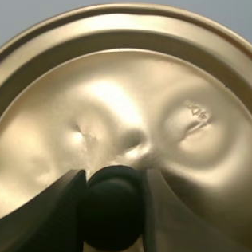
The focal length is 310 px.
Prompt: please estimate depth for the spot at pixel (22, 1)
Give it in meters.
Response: 0.314

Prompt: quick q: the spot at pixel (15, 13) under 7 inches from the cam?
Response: No.

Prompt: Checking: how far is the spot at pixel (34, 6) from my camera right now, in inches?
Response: 12.4

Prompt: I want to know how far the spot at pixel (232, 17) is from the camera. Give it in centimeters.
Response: 31.4

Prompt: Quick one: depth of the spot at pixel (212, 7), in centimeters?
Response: 30.6

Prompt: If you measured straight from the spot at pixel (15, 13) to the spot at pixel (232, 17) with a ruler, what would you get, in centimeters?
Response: 22.5

